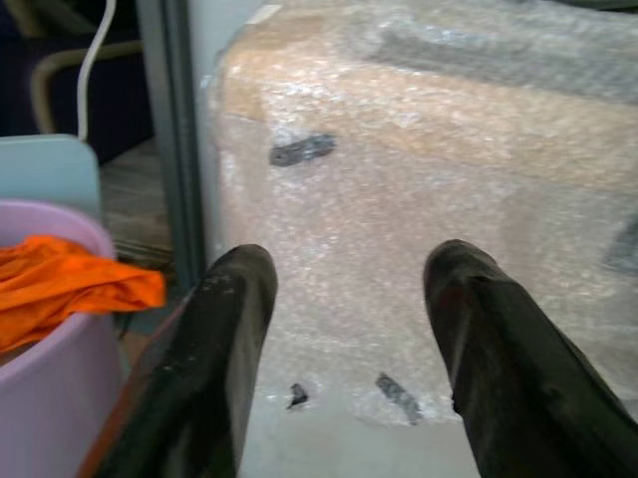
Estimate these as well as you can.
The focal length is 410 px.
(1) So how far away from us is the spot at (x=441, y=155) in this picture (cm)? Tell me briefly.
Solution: Around 30.0 cm.
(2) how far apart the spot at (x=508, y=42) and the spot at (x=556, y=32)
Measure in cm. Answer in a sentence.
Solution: My estimate is 3.7 cm.
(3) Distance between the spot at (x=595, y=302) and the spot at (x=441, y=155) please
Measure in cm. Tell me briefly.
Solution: 16.9 cm
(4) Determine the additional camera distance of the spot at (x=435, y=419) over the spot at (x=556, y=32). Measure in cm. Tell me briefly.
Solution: Estimated 7.1 cm.
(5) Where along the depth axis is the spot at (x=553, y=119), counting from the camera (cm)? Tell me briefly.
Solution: 27.6 cm from the camera.
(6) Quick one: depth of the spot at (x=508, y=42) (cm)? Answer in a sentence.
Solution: It's about 30.1 cm away.
